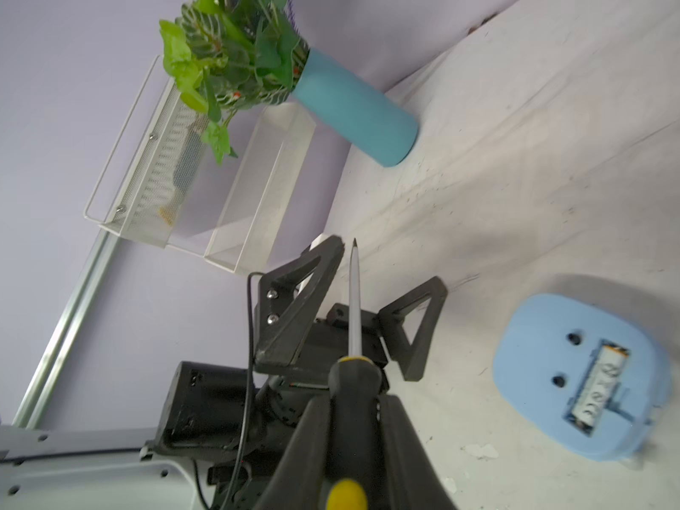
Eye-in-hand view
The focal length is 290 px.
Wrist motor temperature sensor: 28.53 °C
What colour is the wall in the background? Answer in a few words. Pale lavender
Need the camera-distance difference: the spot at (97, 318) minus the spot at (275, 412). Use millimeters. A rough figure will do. Around 315 mm
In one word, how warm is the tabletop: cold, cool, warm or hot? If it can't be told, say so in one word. Unknown
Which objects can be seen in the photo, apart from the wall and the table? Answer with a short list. Plant in a container, screwdriver, black robot gripper, rounded device with a battery, wall rack
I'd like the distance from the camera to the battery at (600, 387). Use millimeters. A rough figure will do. Around 178 mm
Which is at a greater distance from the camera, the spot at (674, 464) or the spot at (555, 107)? The spot at (555, 107)
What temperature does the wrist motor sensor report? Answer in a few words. 28.53 °C
